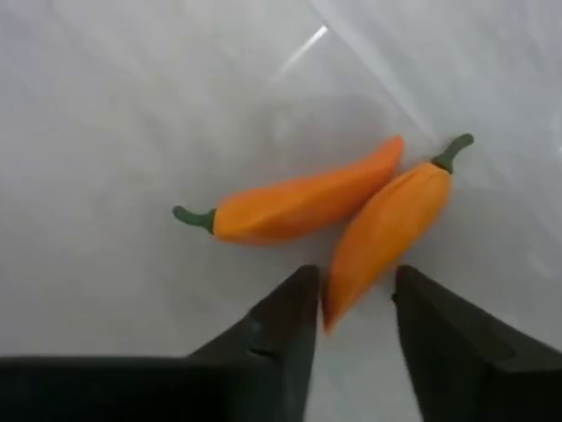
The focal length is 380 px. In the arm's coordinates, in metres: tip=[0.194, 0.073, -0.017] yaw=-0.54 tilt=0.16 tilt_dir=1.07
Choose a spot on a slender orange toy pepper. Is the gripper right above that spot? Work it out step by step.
Slender orange toy pepper: pixel (275, 212)
Going straight down, the gripper lands at: (360, 278)
Gap right in the picture ~ -0.021 m
Gap up in the picture ~ 0.024 m
Picture right, in the arm's axes = (cos(yaw), sin(yaw)) = (cos(-0.54), sin(-0.54)) = (0.858, -0.514)
Picture up, in the arm's axes = (-sin(yaw), cos(yaw)) = (0.514, 0.858)
Move = gap right * picture right + gap up * picture up = -0.021 * (0.858, -0.514) + 0.024 * (0.514, 0.858) = (-0.006, 0.031) m
Goal = tip + move = (0.194, 0.073) + (-0.006, 0.031) = (0.188, 0.104) m
Length of the move = sqrt((-0.006)**2 + 0.031**2) = 0.032 m
Lined up (within 0.02 m)? 0.032 >= 0.02, so no
